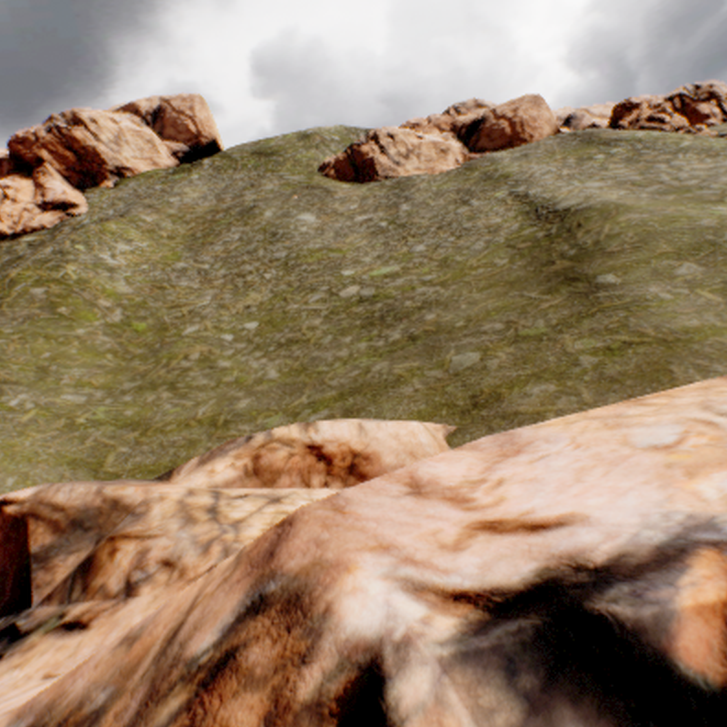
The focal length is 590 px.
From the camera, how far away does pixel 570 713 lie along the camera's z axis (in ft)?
7.86

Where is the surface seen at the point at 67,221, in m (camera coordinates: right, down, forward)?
(-33.05, -16.26, 65.84)

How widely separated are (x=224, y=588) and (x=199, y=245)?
4603cm

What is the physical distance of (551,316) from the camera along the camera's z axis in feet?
68.8

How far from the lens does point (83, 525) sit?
13.0 m

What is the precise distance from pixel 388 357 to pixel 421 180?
34.0m

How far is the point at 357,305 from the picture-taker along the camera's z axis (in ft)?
99.1

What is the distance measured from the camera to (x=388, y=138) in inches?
2400

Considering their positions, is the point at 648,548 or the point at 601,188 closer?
the point at 648,548

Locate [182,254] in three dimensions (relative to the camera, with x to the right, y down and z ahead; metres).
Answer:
(-13.73, -8.57, 44.83)

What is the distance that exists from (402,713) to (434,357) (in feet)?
64.6

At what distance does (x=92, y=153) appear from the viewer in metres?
72.6

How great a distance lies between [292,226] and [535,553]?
4486 cm

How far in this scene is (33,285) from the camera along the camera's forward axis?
36.5 metres

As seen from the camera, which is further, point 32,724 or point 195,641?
point 32,724

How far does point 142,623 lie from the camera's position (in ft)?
13.9

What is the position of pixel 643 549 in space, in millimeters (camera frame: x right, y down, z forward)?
(1397, 909, 2958)

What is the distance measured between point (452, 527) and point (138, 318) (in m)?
33.5

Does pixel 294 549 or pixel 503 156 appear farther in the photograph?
pixel 503 156

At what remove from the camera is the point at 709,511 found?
3193 mm

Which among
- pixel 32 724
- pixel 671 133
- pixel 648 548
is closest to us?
pixel 648 548

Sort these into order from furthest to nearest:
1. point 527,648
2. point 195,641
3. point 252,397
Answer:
1. point 252,397
2. point 195,641
3. point 527,648

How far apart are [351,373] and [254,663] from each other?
802 inches
